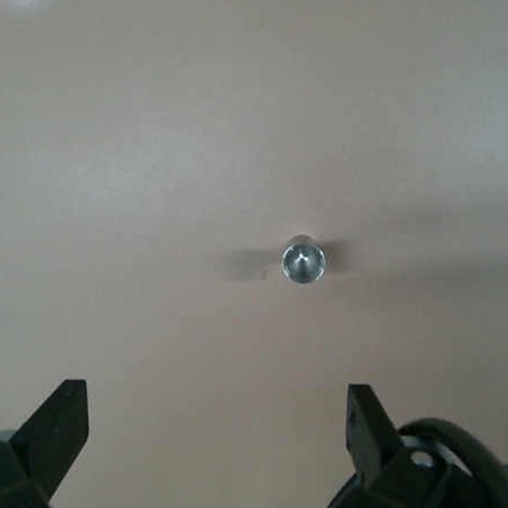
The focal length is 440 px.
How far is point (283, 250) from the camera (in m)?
0.622
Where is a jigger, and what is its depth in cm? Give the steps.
Position in the image: (303, 261)
Endpoints: (288, 245), (319, 277)
Size in the image = sqrt((319 - 288)^2 + (277 - 245)^2) = 45 px
True size ≈ 5.1 cm
Distance from the camera = focal length * true size / size in the image = 440 * 5.1 / 45 = 49.9 cm
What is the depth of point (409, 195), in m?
0.598
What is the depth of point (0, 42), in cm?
62.3
